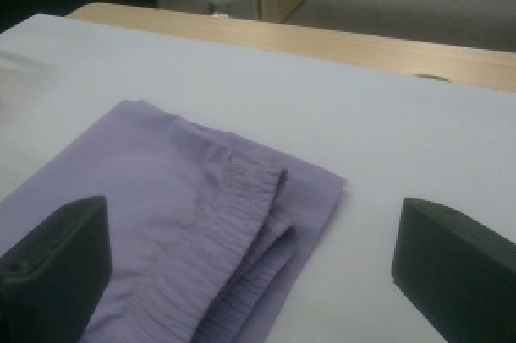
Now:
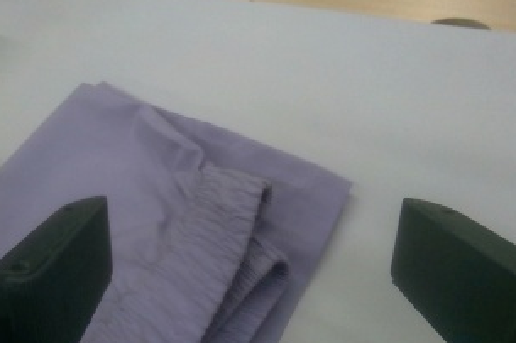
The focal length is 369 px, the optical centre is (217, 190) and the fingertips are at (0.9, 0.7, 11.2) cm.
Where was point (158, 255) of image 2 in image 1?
[195, 219]
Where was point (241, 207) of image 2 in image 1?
[264, 184]
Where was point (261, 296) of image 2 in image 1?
[275, 254]
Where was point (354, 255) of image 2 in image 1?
[349, 235]
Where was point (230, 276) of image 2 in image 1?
[256, 230]
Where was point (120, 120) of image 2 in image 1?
[157, 128]
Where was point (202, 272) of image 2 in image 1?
[232, 229]
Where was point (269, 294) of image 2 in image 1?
[282, 254]
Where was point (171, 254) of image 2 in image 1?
[206, 218]
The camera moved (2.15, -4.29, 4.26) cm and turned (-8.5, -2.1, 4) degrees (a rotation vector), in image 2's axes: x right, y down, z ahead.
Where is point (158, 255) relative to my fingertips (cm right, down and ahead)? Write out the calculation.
Match in image 1: (195, 219)
Lens distortion: small
With the camera's turn undone = (195, 219) rotated by (8.5, 2.1, -4) degrees = (209, 165)
Disparity in y = 165 - 255 = -90 px
Pixels from centre = 165 - 190 = -25 px
Depth = (focal length * move down - pixels from centre * move ahead) / disparity = (369 * (-4.29) - (-25) * 4.26) / (-90) = (-1583.01 - (-106.5)) / (-90) = -1476.51 / (-90) = 16.4 cm
Right of the camera = (x - centre x) * depth / focal length = (158 - 217) * 16.4 / 369 = -2.6 cm
Down from the camera = (y - centre y) * depth / focal length = (255 - 190) * 16.4 / 369 = 2.9 cm
From the fingertips = (right, down, depth) - fingertips = (-2.6, 2.9, 16.4) - (0.9, 0.7, 11.2) = (-3.5, 2.2, 5.2) cm
Between the fingers? no
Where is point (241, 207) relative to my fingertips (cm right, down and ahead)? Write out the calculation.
Match in image 1: (264, 184)
Lens distortion: small
With the camera's turn undone = (264, 184) rotated by (8.5, 2.1, -4) degrees = (276, 125)
Disparity in y = 125 - 207 = -82 px
Pixels from centre = 125 - 190 = -65 px
Depth = (focal length * move down - pixels from centre * move ahead) / disparity = (369 * (-4.29) - (-65) * 4.26) / (-82) = (-1583.01 - (-276.9)) / (-82) = -1306.11 / (-82) = 15.9 cm
Right of the camera = (x - centre x) * depth / focal length = (241 - 217) * 15.9 / 369 = 1.0 cm
Down from the camera = (y - centre y) * depth / focal length = (207 - 190) * 15.9 / 369 = 0.7 cm
From the fingertips = (right, down, depth) - fingertips = (1.0, 0.7, 15.9) - (0.9, 0.7, 11.2) = (0.1, 0.0, 4.7) cm
Between the fingers? no
